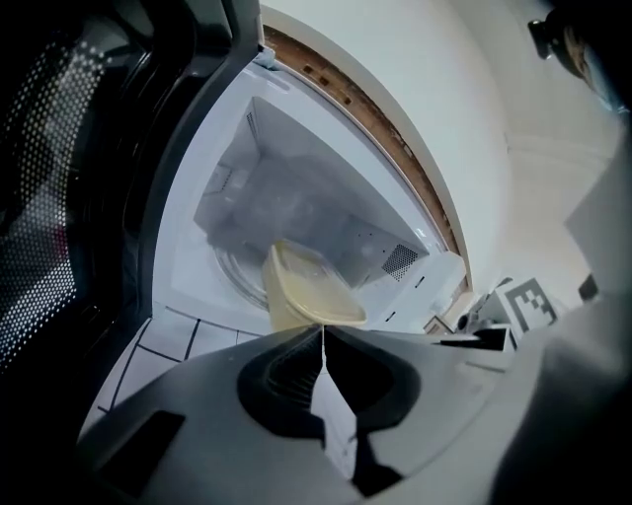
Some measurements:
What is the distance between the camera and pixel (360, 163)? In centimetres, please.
11.3 cm
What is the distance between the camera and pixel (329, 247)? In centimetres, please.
44.0 cm
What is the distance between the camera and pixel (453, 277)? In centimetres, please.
20.1 cm
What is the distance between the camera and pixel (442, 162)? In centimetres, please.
50.9 cm
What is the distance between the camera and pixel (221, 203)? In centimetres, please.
26.7 cm
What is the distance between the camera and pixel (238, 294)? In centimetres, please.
15.6 cm
